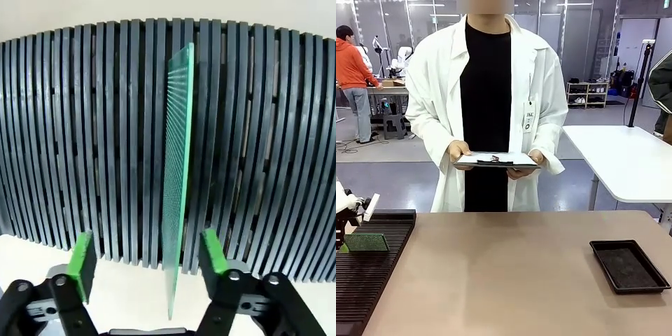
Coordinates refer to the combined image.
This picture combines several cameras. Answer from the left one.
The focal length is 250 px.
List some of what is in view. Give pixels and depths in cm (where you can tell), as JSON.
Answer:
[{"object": "PCB", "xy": [176, 176]}, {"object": "black slotted rack", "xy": [31, 140], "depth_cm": 17.0}]

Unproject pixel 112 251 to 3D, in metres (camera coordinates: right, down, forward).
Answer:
(-0.044, 0.068, 0.195)

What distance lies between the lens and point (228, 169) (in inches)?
6.21

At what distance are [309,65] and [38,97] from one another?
0.586ft

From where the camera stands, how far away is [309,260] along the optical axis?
16.8 cm

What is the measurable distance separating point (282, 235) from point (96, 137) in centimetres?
15.0

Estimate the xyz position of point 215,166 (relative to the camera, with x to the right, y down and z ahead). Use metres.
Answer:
(0.030, -0.001, 0.161)

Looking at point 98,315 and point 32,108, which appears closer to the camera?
point 32,108

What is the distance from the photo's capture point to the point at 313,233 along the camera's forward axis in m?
0.163

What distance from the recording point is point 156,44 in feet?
0.459

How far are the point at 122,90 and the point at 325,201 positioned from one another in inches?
6.10

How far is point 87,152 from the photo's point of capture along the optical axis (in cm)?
16.7

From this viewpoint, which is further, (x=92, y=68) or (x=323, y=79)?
(x=92, y=68)

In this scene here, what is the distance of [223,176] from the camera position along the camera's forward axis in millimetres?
158

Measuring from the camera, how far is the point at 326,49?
0.403 feet

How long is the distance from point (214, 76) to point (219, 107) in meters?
0.019

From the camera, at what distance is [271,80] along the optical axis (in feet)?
0.437

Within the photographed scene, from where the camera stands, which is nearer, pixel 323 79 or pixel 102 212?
pixel 323 79
